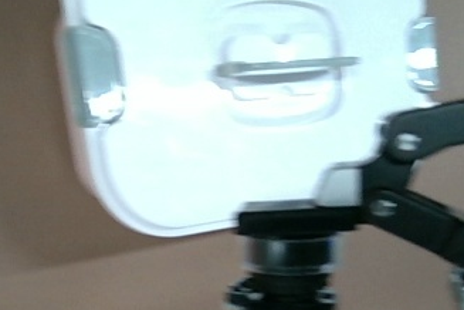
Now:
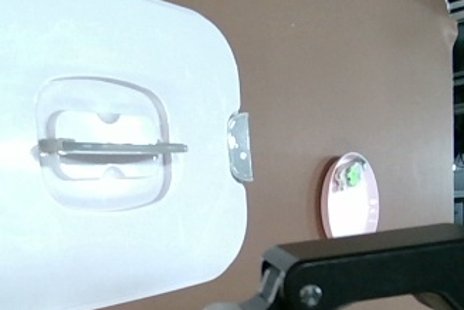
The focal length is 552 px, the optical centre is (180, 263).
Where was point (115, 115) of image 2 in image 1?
[286, 35]
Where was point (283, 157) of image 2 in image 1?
out of view
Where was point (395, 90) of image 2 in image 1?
out of view
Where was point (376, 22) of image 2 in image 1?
out of view
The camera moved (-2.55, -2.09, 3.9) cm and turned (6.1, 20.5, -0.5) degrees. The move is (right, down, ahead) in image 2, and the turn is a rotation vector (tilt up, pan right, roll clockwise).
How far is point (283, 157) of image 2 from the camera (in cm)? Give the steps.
Match in image 1: out of view, so can't triangulate
Depth ≈ 83.3 cm
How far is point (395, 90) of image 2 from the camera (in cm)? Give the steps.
Match in image 1: out of view, so can't triangulate
Depth ≈ 109.9 cm
